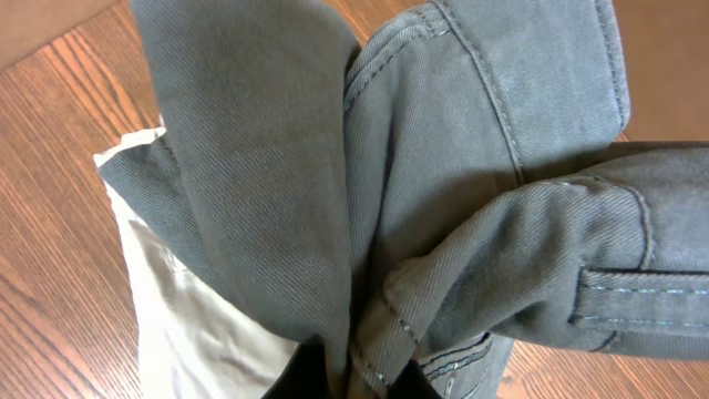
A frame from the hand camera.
- depth to point x=587, y=213: 127 millimeters
- farther of point x=93, y=356 and point x=551, y=253: point x=93, y=356
- viewer distance to point x=205, y=140: 98 millimeters
- depth to point x=229, y=65: 101 millimeters
- point x=361, y=221 z distance from camera: 116 millimeters
- point x=254, y=87 depth (from camera): 103 millimeters
- estimated 3D distance, point x=254, y=87 to point x=205, y=140: 20 millimeters
- point x=93, y=356 → point x=229, y=65 length: 326 millimeters
